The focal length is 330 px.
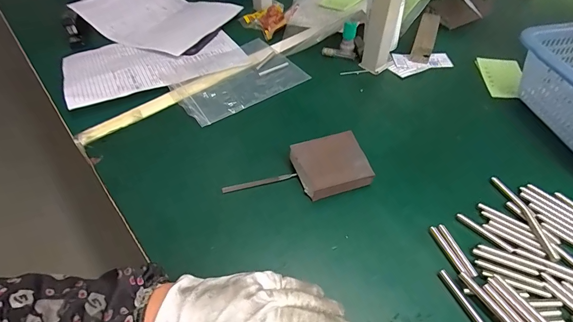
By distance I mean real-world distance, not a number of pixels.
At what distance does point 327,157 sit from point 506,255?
0.206 metres

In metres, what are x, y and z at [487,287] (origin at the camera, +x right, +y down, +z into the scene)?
(0.186, 0.117, 0.319)

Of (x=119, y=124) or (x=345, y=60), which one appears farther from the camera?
(x=345, y=60)

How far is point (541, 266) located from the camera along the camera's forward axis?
34.0cm

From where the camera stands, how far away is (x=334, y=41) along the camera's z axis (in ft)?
1.985

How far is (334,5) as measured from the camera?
0.706 meters

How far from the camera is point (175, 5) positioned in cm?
74.2

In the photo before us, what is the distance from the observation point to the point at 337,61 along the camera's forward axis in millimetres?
587

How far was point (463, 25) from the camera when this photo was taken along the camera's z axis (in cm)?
68.3

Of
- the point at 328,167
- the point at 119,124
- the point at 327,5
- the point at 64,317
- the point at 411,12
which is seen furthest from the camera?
the point at 327,5

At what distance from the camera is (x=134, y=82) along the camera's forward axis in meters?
0.520

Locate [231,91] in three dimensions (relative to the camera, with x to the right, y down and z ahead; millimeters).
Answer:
(-88, -110, 519)

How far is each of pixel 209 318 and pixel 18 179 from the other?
195.2 cm

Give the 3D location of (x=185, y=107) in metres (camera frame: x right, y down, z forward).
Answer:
(-0.156, -0.082, 0.502)

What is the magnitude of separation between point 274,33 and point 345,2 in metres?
0.189

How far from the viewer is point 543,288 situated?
326mm

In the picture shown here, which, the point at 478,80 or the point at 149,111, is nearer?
the point at 149,111

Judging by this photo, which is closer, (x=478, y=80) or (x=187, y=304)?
(x=187, y=304)

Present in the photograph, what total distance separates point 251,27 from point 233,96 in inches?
8.88

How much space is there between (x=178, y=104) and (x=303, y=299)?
351 millimetres

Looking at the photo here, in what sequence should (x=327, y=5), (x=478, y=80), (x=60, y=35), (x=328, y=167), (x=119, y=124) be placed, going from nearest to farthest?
(x=328, y=167)
(x=119, y=124)
(x=478, y=80)
(x=327, y=5)
(x=60, y=35)

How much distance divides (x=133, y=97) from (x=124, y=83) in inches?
1.35

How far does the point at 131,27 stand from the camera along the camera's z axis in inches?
26.76
